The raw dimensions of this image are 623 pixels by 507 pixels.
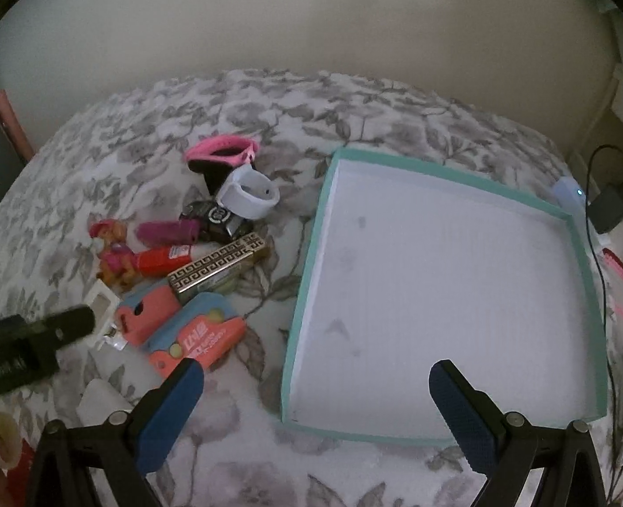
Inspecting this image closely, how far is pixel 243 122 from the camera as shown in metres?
0.321

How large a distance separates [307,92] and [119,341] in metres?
0.400

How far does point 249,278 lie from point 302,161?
140mm

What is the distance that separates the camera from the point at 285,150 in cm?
28.5

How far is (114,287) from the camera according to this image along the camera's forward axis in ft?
0.663

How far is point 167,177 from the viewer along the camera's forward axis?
275 mm

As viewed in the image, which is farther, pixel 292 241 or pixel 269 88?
pixel 269 88

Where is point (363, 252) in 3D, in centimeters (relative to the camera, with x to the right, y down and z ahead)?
(4.1, -0.1, 21.1)

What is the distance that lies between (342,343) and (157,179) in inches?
10.65

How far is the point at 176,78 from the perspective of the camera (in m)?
0.477

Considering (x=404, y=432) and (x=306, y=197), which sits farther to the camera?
(x=306, y=197)

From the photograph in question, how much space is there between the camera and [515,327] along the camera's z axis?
0.172m

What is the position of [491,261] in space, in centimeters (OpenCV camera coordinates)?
(16.0, 0.3, 20.6)

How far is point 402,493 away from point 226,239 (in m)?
0.226

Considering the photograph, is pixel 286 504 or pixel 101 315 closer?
pixel 286 504

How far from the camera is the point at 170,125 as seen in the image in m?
0.343

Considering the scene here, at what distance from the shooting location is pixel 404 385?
157 mm

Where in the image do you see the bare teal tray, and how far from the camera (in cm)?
[442, 438], 12.8 cm
